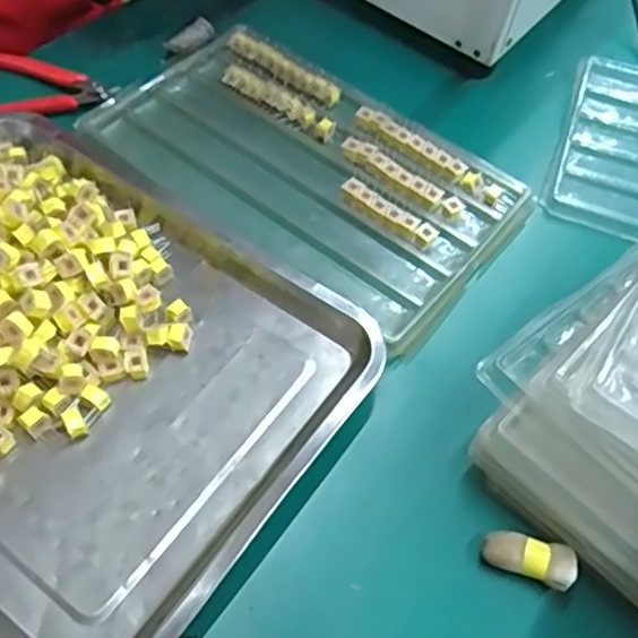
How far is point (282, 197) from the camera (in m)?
0.538
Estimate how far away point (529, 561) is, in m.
0.371
